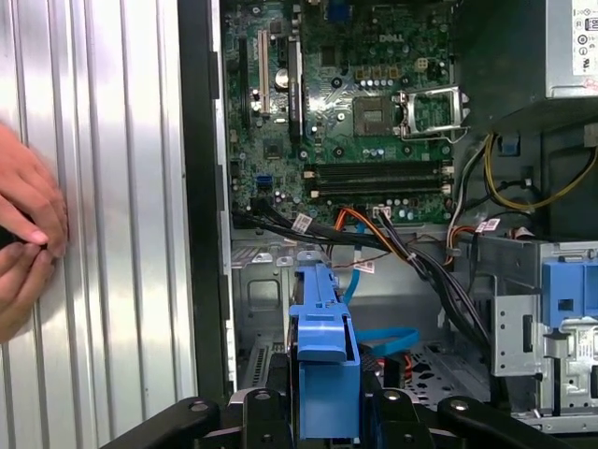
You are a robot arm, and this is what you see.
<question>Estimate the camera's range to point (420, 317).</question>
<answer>The depth is 43.2 centimetres.</answer>
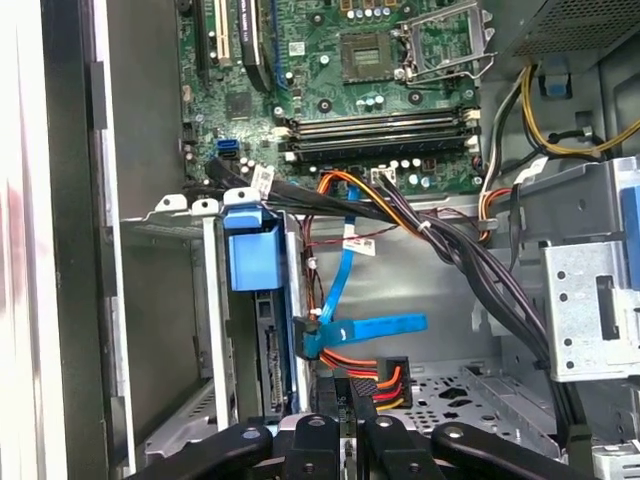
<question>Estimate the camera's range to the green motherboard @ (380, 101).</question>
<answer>The depth is 31.8 centimetres.</answer>
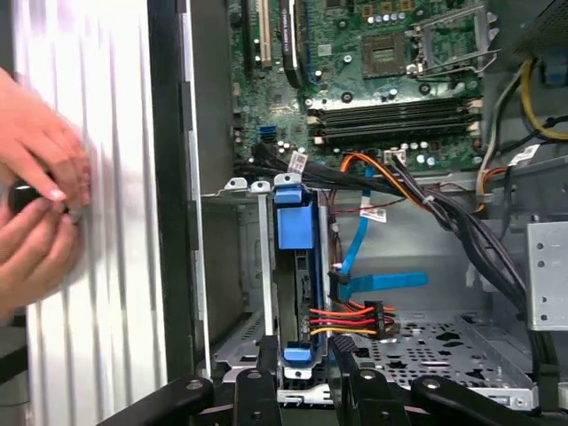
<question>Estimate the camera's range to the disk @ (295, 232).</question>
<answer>The depth is 22.2 centimetres.</answer>
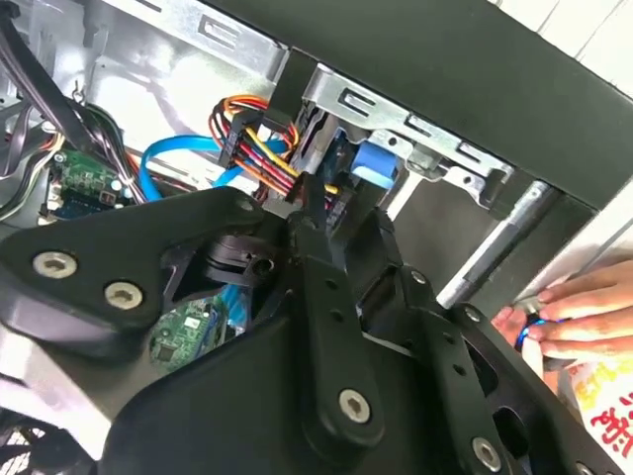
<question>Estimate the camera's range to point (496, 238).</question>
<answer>The depth is 16.1 centimetres.</answer>
